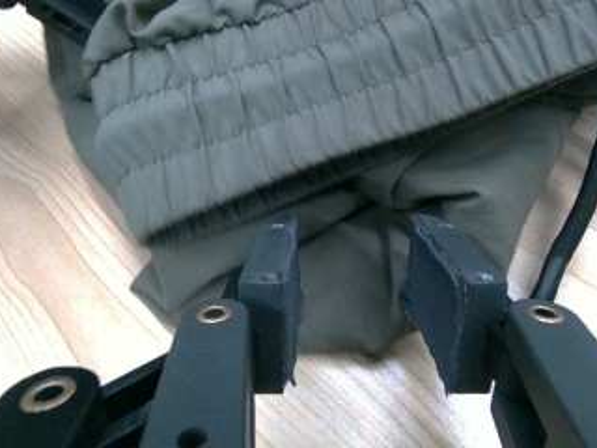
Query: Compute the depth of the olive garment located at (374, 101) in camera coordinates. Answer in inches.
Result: About 3.8 inches
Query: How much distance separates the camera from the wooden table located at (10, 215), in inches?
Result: About 6.8 inches
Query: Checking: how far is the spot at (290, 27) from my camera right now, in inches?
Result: About 4.6 inches
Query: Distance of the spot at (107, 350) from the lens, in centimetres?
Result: About 13.4 centimetres
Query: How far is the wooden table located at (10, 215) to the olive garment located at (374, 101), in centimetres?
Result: About 16.0 centimetres
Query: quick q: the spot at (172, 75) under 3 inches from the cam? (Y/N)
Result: N
